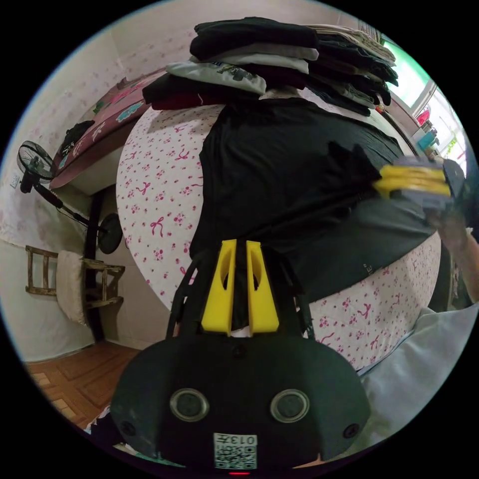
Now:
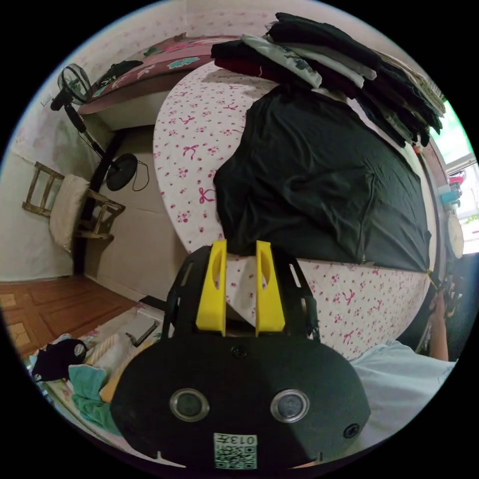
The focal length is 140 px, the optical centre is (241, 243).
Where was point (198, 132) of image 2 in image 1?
[158, 201]
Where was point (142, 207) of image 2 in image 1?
hidden
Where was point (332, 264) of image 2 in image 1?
[340, 292]
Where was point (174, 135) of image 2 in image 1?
[137, 211]
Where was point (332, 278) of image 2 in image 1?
[343, 304]
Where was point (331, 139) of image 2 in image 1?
[298, 149]
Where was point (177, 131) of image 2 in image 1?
[138, 205]
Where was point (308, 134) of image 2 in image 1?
[272, 155]
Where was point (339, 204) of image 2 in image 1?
[330, 226]
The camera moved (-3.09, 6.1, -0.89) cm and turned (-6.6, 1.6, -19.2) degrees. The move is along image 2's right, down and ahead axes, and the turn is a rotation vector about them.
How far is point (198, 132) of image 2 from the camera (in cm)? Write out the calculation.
Match in image 1: (158, 201)
Lens distortion: too large to triangulate
Depth ≈ 19.1 cm
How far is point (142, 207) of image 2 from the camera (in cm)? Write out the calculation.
Match in image 1: hidden, so can't triangulate
Depth ≈ 93.0 cm
